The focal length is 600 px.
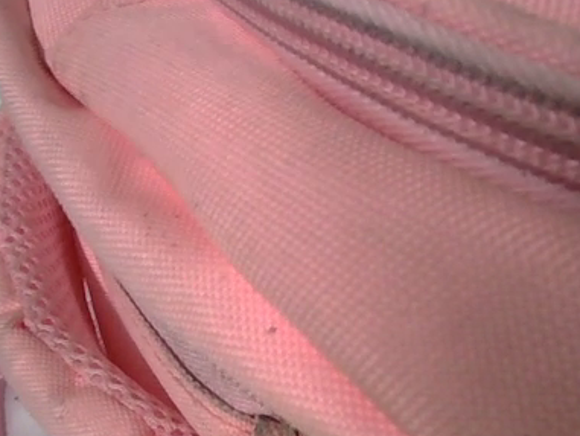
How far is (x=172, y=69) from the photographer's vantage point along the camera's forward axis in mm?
92

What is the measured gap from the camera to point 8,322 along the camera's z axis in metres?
0.11

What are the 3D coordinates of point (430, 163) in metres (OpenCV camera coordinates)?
(0.017, -0.007, 0.073)

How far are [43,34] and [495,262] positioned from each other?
3.59 inches

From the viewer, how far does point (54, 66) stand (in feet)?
0.35

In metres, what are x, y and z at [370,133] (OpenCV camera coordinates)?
(0.010, -0.011, 0.077)

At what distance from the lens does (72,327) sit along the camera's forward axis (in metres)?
0.11

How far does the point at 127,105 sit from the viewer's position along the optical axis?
0.09 meters

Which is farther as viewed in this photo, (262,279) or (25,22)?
(25,22)

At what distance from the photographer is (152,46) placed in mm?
96

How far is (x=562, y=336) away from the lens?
0.06 meters

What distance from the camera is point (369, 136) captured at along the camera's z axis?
7.6cm

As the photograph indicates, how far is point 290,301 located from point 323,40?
0.04m

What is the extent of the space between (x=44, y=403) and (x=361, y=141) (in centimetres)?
7.3

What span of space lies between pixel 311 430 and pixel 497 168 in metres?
0.04

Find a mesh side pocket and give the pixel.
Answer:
(43, 311)

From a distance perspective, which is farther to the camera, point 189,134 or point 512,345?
point 189,134

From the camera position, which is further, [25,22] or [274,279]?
[25,22]
